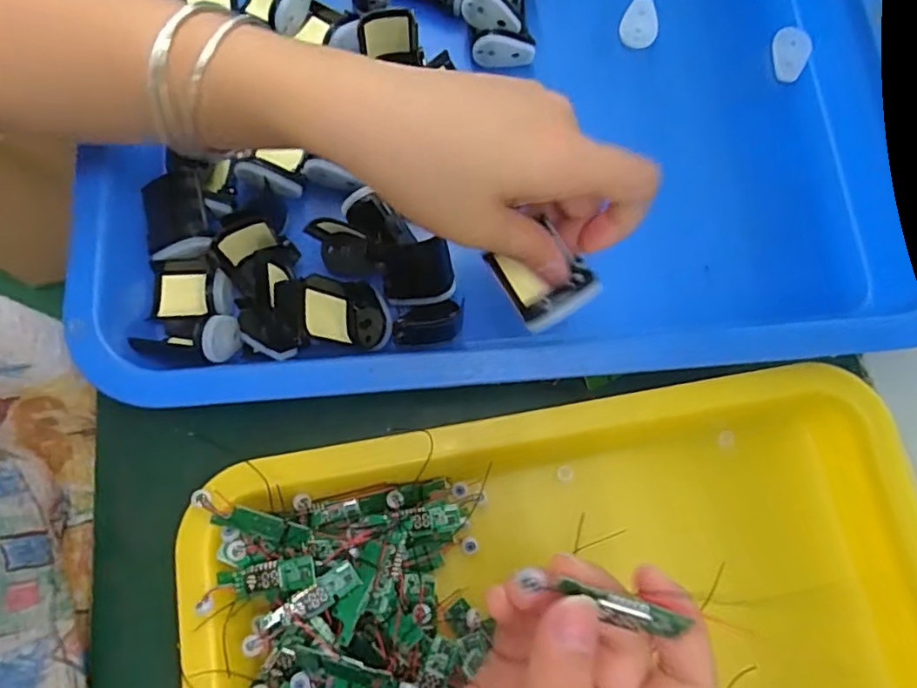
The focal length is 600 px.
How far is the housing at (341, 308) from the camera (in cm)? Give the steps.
Edge pixels: (302, 312), (389, 313)
True size ≈ 4.3 cm
Size in pixels = √((389 - 302)² + (313 - 312)²) = 87 px
Distance = focal length × true size / size in pixels = 600 × 4.3 / 87 = 29.7 cm
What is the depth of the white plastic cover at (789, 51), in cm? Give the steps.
Edge pixels: (791, 26), (791, 83)
True size ≈ 3.4 cm
Size in pixels = 83 - 26 = 57 px
Distance = focal length × true size / size in pixels = 600 × 3.4 / 57 = 35.8 cm
